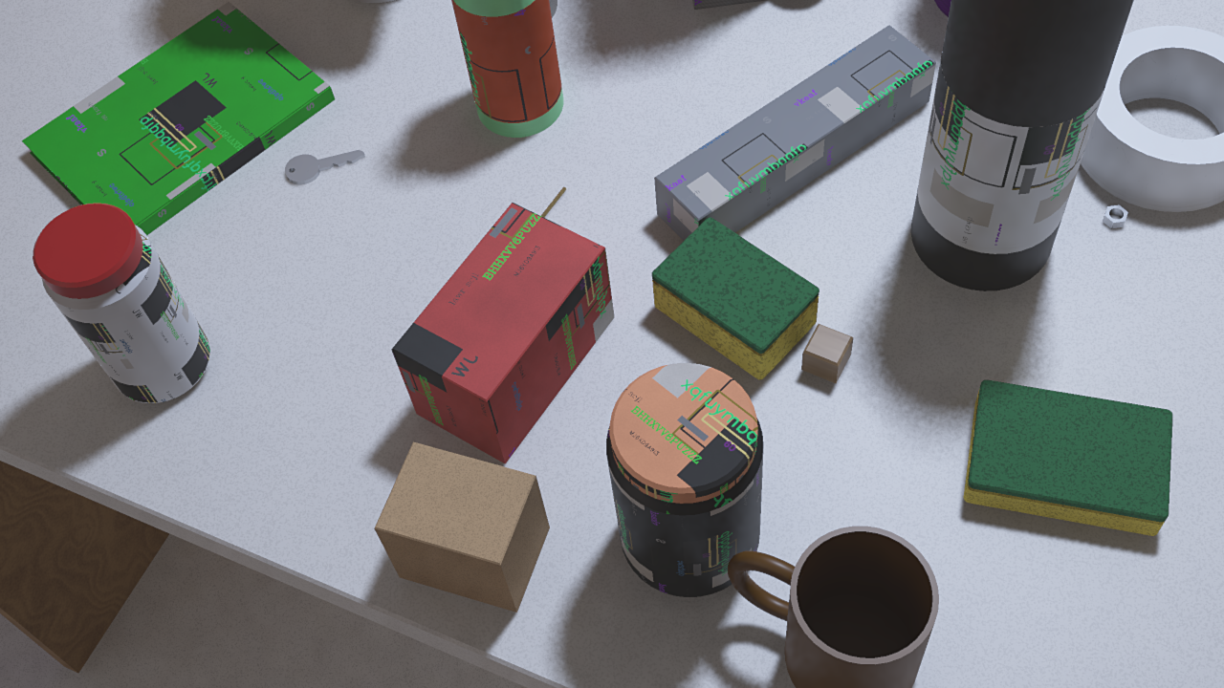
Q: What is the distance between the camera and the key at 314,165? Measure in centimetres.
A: 96.4 centimeters
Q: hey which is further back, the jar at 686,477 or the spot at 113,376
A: the spot at 113,376
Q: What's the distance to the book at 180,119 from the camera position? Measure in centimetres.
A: 98.1 centimeters
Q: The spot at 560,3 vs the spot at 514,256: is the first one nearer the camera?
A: no
